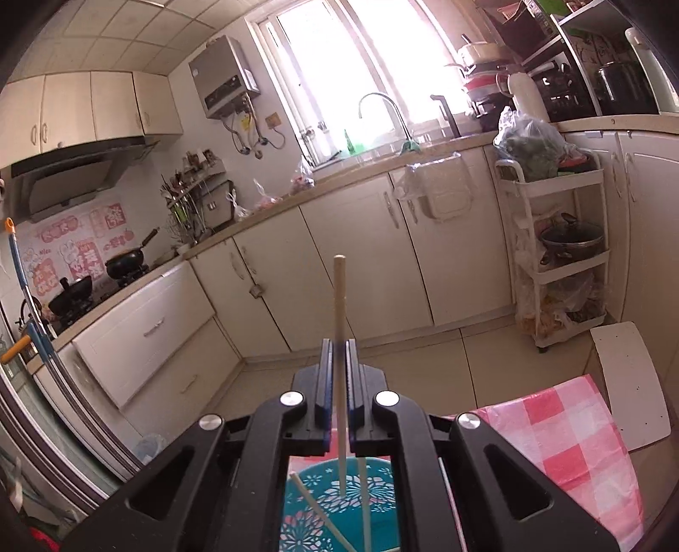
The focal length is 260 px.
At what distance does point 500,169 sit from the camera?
672 millimetres

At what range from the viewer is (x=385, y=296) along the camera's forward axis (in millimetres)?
1078

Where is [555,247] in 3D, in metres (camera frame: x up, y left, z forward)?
(0.117, -0.683, 0.611)

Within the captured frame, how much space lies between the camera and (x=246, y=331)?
1.358 meters

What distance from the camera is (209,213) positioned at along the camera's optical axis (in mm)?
1534

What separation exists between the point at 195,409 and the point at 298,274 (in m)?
0.868

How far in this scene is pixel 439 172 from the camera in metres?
0.691

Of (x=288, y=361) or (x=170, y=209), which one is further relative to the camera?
(x=170, y=209)

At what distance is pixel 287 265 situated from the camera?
1.118 meters

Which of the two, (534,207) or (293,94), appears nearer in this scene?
(534,207)

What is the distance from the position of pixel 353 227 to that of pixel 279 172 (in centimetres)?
78.5

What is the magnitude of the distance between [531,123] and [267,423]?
80.9 centimetres

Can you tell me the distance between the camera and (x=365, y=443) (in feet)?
0.220

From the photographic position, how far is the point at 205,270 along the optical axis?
4.058ft

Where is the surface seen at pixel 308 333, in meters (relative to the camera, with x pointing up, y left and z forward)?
(-0.245, 0.154, 1.269)

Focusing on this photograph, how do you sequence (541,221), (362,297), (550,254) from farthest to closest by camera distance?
(362,297)
(541,221)
(550,254)

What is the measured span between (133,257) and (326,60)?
1.618 metres

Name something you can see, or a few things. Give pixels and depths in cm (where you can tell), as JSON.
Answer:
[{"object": "white board", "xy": [632, 382]}, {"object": "white trolley", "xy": [560, 255], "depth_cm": 60.7}, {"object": "basket", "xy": [340, 501], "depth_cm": 16.2}, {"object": "wooden chopstick", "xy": [340, 297]}]
